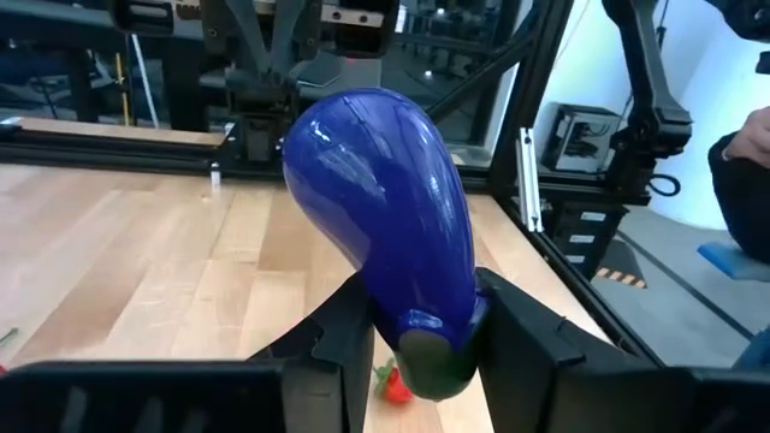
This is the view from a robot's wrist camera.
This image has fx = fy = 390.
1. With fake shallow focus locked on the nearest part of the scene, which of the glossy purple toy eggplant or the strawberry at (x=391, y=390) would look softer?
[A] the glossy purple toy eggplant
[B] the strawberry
[B] the strawberry
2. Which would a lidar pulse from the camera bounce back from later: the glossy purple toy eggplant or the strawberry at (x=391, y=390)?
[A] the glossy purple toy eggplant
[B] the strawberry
[B] the strawberry
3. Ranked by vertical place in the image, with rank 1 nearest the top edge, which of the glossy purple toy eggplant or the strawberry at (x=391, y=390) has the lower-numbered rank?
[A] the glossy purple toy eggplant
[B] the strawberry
[A] the glossy purple toy eggplant
